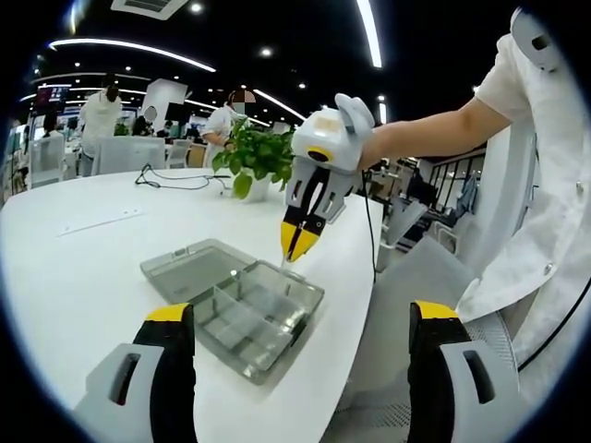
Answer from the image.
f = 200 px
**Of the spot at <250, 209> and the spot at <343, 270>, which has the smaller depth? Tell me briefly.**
The spot at <343, 270>, it seems.

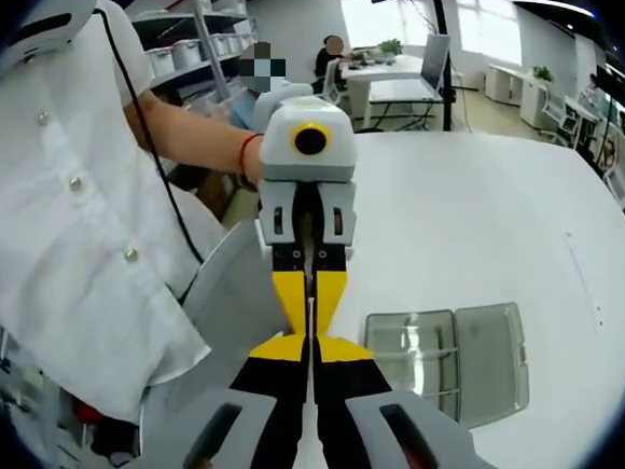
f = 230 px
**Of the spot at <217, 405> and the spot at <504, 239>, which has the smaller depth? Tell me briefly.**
The spot at <217, 405>, it seems.

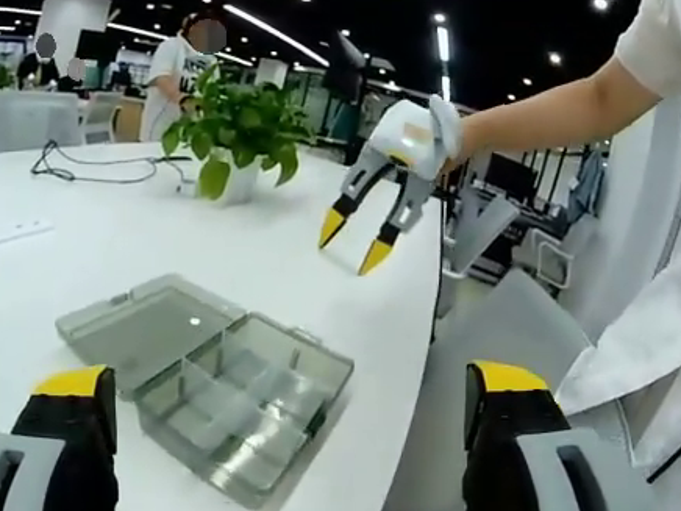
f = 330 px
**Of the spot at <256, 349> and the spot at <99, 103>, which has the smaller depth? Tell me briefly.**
The spot at <256, 349>, it seems.

